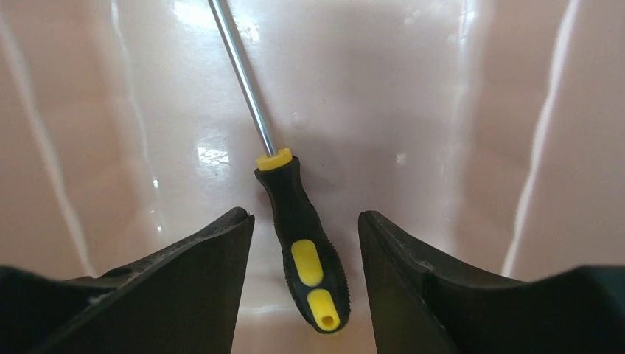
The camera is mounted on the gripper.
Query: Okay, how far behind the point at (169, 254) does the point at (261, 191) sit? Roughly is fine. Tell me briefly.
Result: The point at (261, 191) sits 0.07 meters further back.
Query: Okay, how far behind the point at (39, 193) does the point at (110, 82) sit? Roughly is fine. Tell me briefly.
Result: The point at (110, 82) sits 0.03 meters further back.
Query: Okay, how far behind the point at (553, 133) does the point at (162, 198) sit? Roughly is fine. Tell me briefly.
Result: The point at (162, 198) sits 0.04 meters further back.
